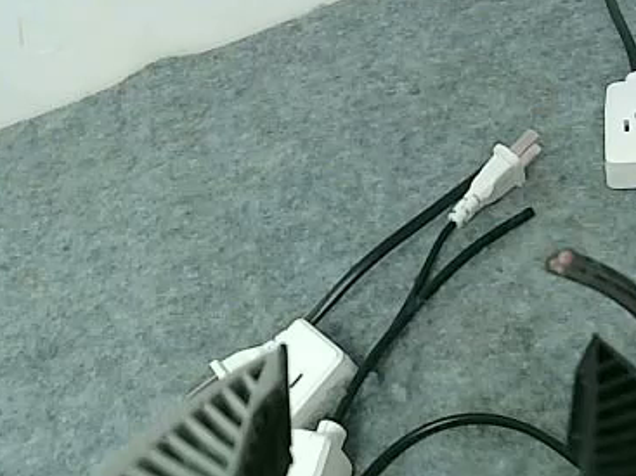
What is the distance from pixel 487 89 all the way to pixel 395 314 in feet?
0.447

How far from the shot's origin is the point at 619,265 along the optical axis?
30.5 centimetres

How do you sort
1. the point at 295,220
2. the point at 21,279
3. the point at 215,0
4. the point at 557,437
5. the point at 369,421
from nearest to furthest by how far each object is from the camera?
the point at 557,437 → the point at 369,421 → the point at 295,220 → the point at 21,279 → the point at 215,0

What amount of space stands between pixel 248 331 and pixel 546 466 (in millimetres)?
141

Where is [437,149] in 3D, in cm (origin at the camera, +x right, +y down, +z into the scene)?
(5.8, -4.3, 37.6)

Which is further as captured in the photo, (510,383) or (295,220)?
(295,220)

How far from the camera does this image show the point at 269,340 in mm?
341

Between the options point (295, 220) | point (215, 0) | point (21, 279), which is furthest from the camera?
point (215, 0)

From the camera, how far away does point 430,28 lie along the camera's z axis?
0.436 m

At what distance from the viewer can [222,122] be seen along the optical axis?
1.459ft

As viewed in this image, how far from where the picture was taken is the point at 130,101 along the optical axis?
19.16 inches

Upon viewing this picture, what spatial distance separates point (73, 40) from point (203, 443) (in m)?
0.428

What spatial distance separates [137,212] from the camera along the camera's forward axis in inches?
16.57

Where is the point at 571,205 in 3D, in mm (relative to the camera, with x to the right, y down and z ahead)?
(109, -14, 330)

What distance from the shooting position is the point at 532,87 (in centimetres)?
38.1

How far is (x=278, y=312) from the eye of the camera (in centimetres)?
34.8

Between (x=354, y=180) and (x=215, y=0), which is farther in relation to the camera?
(x=215, y=0)

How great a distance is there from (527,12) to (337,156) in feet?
0.438

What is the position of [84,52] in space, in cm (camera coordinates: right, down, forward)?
(-14.2, -11.3, 48.8)

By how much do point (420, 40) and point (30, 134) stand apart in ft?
0.817

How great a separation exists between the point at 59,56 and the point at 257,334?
246mm

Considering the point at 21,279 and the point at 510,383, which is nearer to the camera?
the point at 510,383

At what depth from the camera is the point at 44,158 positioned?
18.90 inches
